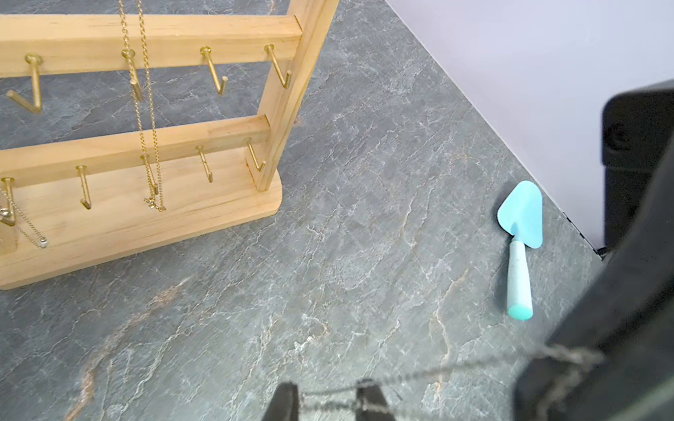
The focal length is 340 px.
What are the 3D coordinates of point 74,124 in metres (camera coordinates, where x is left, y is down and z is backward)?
(0.258, -0.079, -0.321)

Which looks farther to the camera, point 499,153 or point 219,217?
point 499,153

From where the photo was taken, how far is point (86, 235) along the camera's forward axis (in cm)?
27.5

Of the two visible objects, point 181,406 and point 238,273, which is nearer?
point 181,406

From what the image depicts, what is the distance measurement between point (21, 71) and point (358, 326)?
12.07 inches

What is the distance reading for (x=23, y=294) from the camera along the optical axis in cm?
25.2

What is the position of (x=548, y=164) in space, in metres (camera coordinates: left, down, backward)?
(-0.348, -0.072, -0.582)

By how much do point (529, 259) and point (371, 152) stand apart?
9.96 inches

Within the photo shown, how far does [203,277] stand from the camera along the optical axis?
1.007 feet

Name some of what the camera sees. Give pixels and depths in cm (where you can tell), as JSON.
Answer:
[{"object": "pale blue trowel", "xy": [521, 223], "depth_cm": 48.0}, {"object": "gold chain", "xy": [155, 203]}]

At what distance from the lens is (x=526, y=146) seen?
23.48 inches

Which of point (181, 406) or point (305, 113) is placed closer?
point (181, 406)

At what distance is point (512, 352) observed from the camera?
0.40 meters

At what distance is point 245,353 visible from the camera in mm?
294

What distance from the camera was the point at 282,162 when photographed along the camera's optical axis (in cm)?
39.3

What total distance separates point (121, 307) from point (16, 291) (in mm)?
74

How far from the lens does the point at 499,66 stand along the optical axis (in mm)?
583

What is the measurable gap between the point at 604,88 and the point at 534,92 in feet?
0.29
